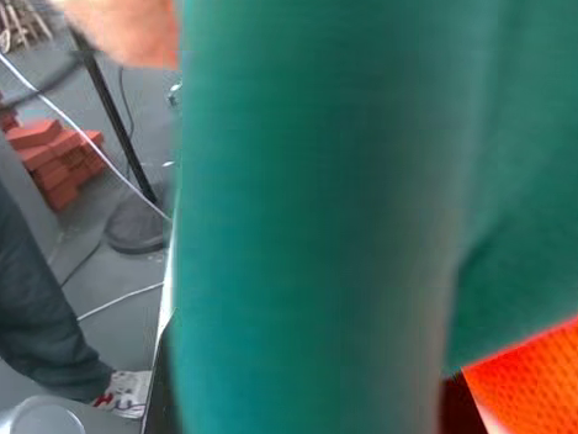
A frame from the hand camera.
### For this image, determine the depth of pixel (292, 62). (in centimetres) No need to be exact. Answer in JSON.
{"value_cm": 6}

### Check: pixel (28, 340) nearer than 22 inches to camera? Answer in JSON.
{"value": false}

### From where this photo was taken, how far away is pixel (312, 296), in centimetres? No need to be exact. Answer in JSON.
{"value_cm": 6}

